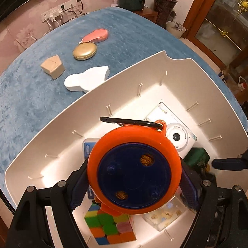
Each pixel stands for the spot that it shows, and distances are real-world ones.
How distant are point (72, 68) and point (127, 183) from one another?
243mm

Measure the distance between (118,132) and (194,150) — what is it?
0.450 feet

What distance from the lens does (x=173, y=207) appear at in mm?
135

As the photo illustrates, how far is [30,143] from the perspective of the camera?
0.099 meters

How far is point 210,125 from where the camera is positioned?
6.62 inches

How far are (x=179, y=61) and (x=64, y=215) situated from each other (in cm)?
21.0

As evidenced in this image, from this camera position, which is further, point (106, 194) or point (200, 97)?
point (200, 97)

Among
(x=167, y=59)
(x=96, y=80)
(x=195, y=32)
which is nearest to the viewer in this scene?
(x=167, y=59)

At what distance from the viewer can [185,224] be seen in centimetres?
12.9

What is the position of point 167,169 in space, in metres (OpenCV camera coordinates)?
(0.031, 0.032, 0.078)

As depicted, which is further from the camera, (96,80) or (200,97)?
(96,80)

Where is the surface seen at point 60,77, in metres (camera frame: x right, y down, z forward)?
(-0.134, -0.098, 0.215)

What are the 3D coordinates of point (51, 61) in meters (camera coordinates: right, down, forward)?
(-0.159, -0.135, 0.201)

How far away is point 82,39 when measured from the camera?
228 mm

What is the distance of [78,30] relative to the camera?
0.259m

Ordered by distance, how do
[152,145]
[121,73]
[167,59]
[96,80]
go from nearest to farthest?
[152,145], [121,73], [167,59], [96,80]

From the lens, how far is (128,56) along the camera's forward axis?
0.229 metres

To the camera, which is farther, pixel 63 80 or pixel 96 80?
pixel 63 80

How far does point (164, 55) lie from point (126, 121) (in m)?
0.114

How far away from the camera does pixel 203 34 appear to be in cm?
101.6

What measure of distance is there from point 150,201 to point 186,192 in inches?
1.11

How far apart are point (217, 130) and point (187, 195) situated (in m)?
0.151

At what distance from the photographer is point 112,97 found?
0.501 ft
